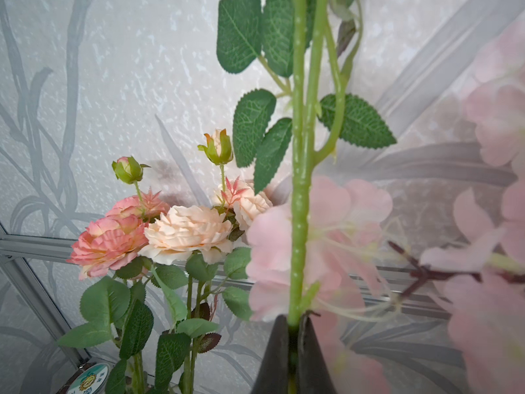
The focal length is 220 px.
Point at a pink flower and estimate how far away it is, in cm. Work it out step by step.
Position in the image: (106, 247)
Edges: (97, 221), (118, 269)
Apparent span = √((118 − 97)² + (269 − 221)²) = 52 px
Actual span ≈ 5.2 cm
Depth = focal length × actual span ÷ apparent span = 220 × 5.2 ÷ 52 = 22.0 cm
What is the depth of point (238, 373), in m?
0.481
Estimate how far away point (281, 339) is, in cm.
7.7
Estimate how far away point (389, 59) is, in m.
0.199
